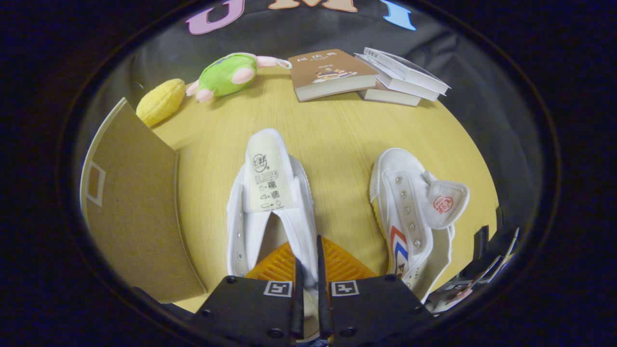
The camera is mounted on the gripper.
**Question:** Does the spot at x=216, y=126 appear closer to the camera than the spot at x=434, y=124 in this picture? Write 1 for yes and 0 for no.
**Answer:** 1

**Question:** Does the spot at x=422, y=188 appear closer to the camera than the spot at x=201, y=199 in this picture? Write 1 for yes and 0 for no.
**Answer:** 1

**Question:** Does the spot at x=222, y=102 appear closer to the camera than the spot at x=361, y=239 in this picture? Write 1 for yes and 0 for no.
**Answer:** 0

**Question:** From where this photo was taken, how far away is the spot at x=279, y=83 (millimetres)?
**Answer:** 306 mm

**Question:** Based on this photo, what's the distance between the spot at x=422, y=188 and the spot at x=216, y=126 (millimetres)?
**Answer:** 326 mm

